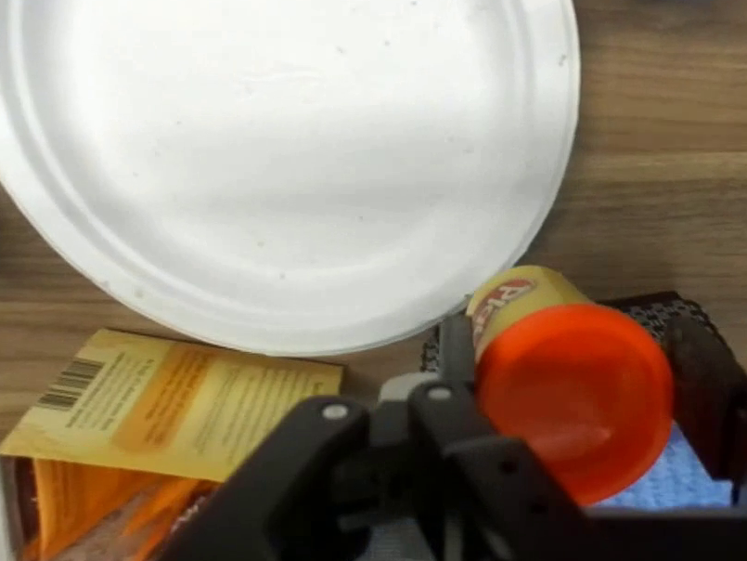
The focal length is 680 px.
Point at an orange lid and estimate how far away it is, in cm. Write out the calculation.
Location: (579, 403)
Edge pixels: (511, 325), (657, 457)
Size in pixels = √((657 − 511)² + (457 − 325)²) = 197 px
Actual size ≈ 4.7 cm
Depth = focal length × actual size / size in pixels = 680 × 4.7 / 197 = 16.2 cm
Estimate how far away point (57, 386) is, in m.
0.265
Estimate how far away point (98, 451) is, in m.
0.241
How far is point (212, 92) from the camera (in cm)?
25.8
